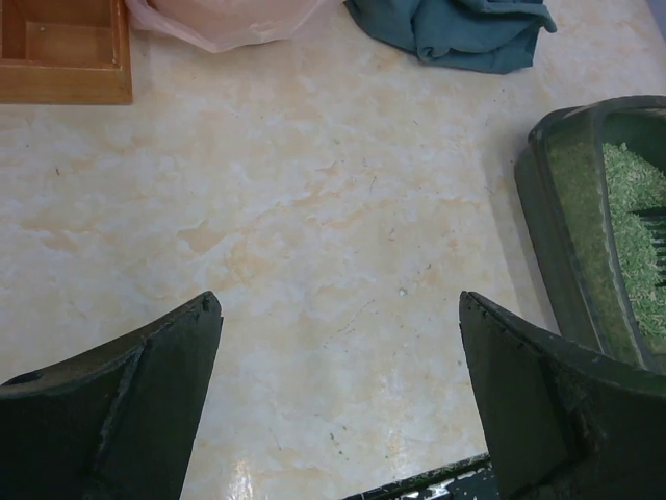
To put the orange compartmented wooden tray at pixel (63, 47) dead centre, is aiming the camera a bit more to the left the correct fix?
a. yes b. no
Answer: a
Would nudging the camera leftward bring the orange compartmented wooden tray at pixel (63, 47) closer to the middle of the view?
a. no b. yes
Answer: b
If a hook dragged the litter box at pixel (560, 171) horizontally until it reached the nearer side edge of the picture, would it move right or left?
a. left b. right
Answer: b
